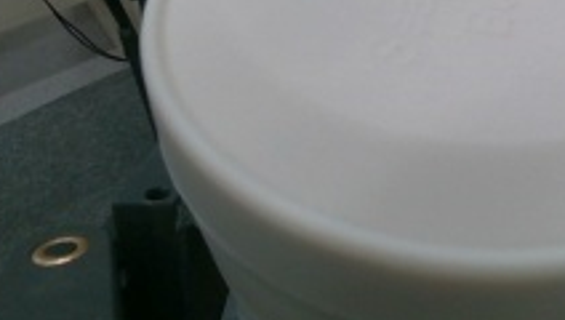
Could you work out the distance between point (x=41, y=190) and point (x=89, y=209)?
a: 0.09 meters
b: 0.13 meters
b
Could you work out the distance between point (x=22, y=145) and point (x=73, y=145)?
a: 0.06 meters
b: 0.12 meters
b
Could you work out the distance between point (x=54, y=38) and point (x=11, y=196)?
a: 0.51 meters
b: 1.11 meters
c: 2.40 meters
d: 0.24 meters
a
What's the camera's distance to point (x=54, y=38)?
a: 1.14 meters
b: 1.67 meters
b
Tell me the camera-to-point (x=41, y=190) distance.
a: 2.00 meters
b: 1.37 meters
b
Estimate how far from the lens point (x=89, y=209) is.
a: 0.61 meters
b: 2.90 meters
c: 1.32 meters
c
